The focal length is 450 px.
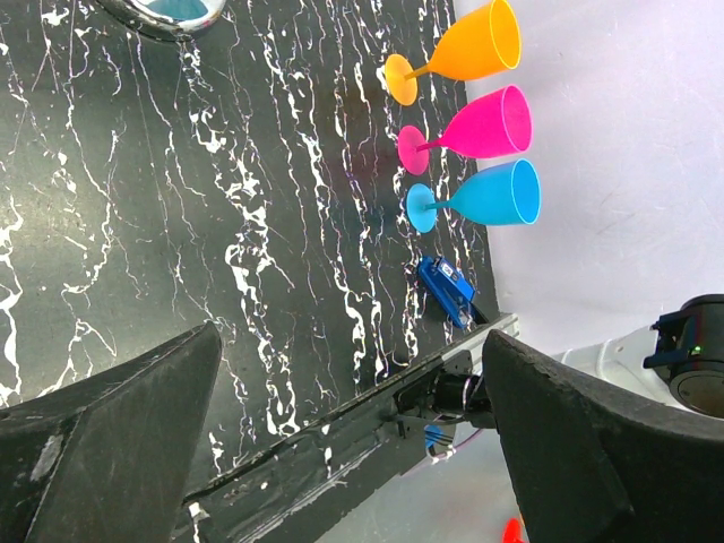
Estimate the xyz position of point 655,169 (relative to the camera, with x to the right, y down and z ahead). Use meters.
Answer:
(0.457, -0.160, 0.664)

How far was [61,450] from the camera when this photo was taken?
70 mm

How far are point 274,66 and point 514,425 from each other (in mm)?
481

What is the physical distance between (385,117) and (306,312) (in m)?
0.307

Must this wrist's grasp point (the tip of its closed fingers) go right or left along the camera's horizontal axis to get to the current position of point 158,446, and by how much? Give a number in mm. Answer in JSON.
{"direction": "left", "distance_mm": 44}

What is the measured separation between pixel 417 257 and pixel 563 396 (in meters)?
0.580

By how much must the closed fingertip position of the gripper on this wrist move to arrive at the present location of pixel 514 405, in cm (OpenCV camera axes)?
(4.4, 1.6, -3.2)

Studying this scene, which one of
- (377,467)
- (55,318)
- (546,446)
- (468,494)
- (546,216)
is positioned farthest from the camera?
(546,216)

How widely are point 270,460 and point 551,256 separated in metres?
0.602

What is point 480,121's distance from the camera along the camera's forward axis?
55.0 cm

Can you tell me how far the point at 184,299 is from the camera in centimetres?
40.6

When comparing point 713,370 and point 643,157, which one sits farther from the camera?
point 643,157

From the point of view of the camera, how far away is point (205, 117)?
0.429 m

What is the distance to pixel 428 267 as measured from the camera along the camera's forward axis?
0.664 metres

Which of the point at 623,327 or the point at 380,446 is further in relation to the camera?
the point at 623,327

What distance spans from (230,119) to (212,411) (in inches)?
11.38

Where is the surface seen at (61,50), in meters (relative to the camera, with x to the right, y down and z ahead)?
(-0.229, -0.176, 0.343)

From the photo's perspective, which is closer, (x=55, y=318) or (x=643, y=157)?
(x=55, y=318)

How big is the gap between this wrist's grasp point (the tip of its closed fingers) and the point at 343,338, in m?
0.403

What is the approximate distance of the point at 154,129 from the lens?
393mm

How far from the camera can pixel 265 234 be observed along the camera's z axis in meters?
0.472

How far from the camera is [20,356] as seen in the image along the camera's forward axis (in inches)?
12.44

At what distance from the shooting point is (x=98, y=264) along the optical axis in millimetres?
356

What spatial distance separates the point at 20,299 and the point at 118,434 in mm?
303

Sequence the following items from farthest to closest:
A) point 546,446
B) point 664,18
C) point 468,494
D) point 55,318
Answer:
point 468,494, point 664,18, point 55,318, point 546,446

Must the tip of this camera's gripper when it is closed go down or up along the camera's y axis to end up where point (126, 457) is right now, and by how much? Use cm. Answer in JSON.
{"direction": "down", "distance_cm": 1.8}

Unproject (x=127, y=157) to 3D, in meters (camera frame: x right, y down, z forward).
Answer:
(-0.193, -0.100, 0.375)
